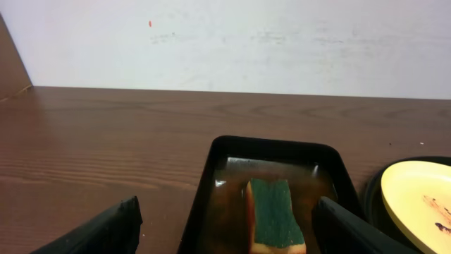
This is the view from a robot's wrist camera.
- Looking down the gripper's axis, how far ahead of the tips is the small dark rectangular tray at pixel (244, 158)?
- 23.9 centimetres
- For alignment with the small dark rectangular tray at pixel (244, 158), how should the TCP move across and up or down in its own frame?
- right: 2.8 centimetres and down: 13.5 centimetres
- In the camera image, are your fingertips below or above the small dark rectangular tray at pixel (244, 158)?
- below
